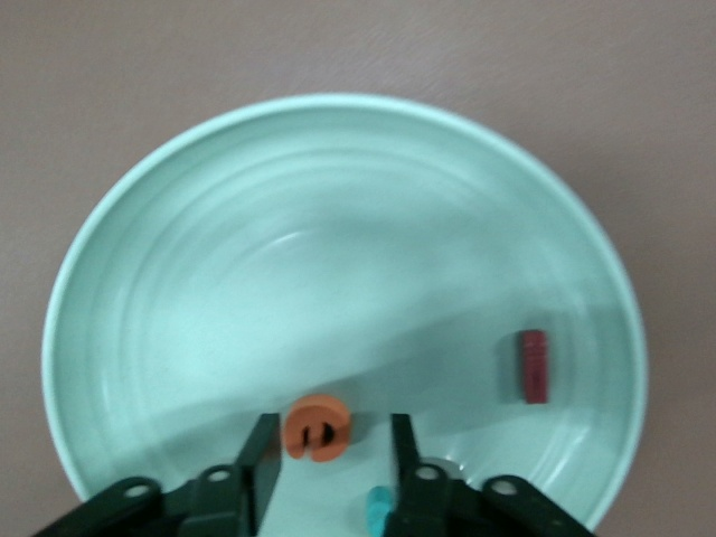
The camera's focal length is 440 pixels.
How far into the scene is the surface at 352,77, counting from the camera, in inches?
5.7

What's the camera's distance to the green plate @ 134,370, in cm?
15.2

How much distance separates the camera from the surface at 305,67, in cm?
14.3

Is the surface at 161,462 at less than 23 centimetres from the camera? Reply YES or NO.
YES

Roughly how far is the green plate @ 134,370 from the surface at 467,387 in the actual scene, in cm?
12.0

